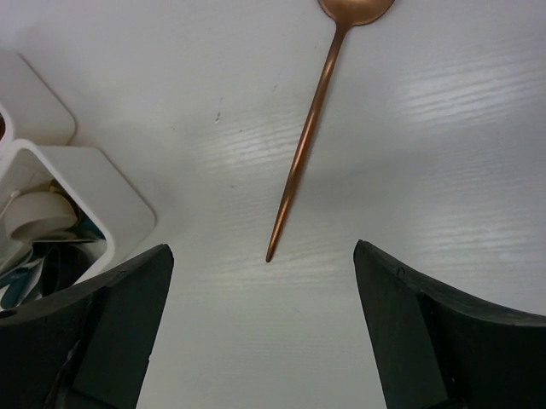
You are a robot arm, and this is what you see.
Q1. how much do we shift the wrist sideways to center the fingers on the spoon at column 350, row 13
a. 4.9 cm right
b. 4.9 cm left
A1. a

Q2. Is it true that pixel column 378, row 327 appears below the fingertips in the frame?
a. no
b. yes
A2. b

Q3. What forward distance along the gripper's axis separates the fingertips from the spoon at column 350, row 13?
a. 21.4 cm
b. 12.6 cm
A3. b

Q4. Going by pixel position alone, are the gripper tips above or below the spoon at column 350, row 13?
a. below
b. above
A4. a

